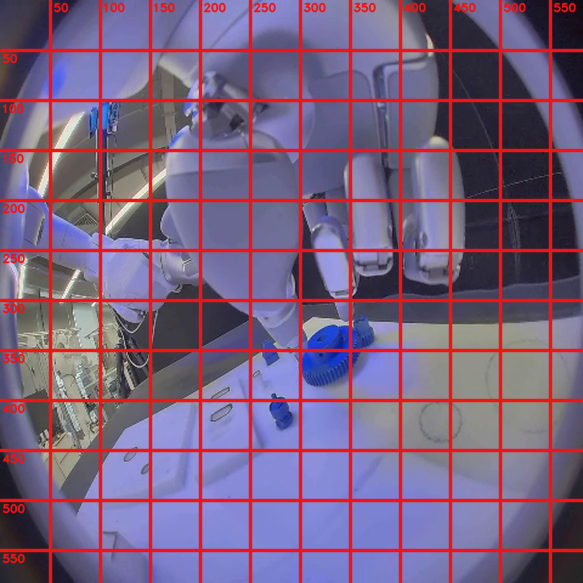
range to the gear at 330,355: 13.5 centimeters
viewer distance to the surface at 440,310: 13.8 centimeters
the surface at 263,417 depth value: 12.1 centimeters
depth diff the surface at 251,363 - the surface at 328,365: 10.9 centimeters
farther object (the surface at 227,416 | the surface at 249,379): The surface at 249,379
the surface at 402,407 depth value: 7.6 centimeters
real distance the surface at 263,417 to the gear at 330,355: 7.2 centimeters
